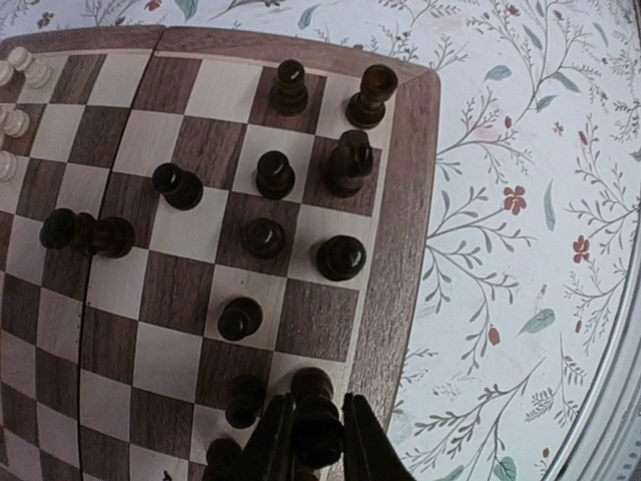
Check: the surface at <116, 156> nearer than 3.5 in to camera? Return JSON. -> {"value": false}
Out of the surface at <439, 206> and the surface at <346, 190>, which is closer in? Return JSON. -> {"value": "surface at <346, 190>"}
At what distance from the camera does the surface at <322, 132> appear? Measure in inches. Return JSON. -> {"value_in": 5.6}
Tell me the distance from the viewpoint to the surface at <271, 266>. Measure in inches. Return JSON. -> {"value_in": 5.3}
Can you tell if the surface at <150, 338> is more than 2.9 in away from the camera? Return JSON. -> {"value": true}
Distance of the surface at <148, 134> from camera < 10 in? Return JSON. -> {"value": true}
